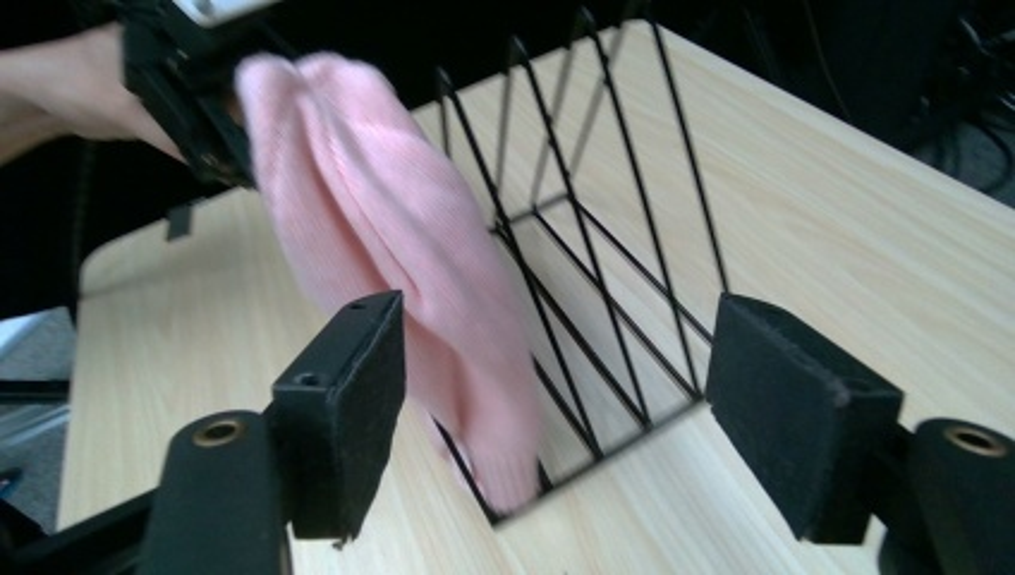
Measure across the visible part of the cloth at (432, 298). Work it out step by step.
True size ≈ 18.3 cm
Edges: (248, 58), (538, 436)
Apparent size = √((538 − 248)² + (436 − 58)²) = 476 px
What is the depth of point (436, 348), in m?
0.197
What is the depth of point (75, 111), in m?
0.285
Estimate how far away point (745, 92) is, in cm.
45.8
